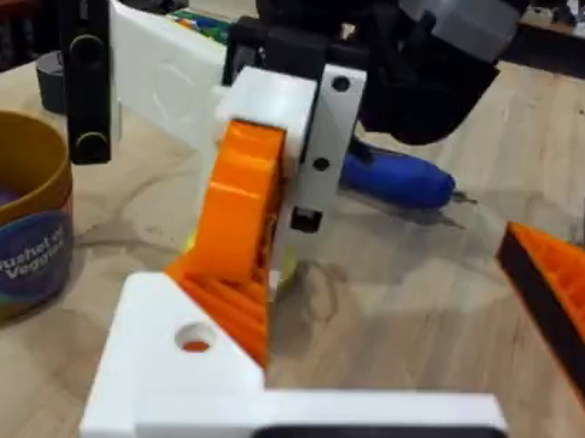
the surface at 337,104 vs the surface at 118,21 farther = surface at 118,21
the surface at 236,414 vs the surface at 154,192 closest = surface at 236,414
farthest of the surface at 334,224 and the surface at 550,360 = surface at 334,224
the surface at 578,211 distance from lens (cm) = 54
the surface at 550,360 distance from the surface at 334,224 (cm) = 20
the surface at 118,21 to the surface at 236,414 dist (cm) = 25
